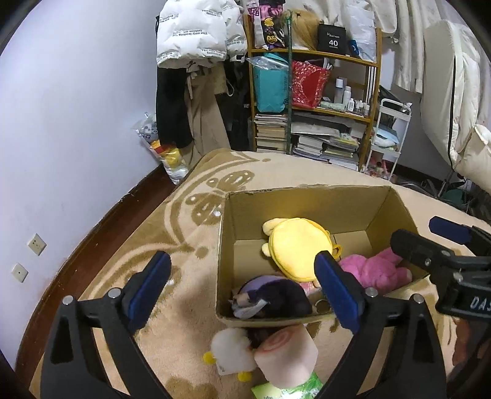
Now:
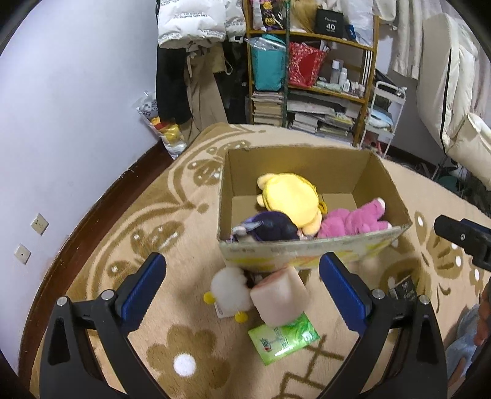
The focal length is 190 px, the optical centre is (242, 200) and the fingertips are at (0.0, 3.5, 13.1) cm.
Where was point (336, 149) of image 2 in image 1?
[352, 188]
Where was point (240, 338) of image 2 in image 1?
[243, 395]
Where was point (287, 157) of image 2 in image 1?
[297, 199]
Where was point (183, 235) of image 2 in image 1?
[180, 283]
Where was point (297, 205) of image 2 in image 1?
[308, 256]
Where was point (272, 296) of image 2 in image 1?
[279, 363]
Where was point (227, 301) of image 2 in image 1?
[229, 363]
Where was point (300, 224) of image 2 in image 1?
[311, 277]
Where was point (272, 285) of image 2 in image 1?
[278, 353]
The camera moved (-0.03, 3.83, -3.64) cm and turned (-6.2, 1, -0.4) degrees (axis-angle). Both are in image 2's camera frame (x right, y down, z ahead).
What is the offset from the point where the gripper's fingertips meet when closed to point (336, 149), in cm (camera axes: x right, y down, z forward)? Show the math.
In image 1: (352, 188)
Lens distortion: too large to triangulate
Depth ≈ 25.6 cm
Right of the camera ≈ 14.3 cm
Down from the camera ≈ -7.8 cm
Offset = (right, down, depth) - fingertips = (14.3, -7.8, 25.6) - (0.0, 3.5, 13.1) = (14.3, -11.3, 12.5) cm
Would the fingertips close on that exact spot? no
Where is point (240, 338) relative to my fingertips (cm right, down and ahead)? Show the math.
In image 1: (243, 395)
Lens distortion: too large to triangulate
Depth ≈ 19.7 cm
Right of the camera ≈ -0.3 cm
Down from the camera ≈ 17.9 cm
Offset = (right, down, depth) - fingertips = (-0.3, 17.9, 19.7) - (0.0, 3.5, 13.1) = (-0.3, 14.4, 6.6) cm
Would the fingertips close on that exact spot? no
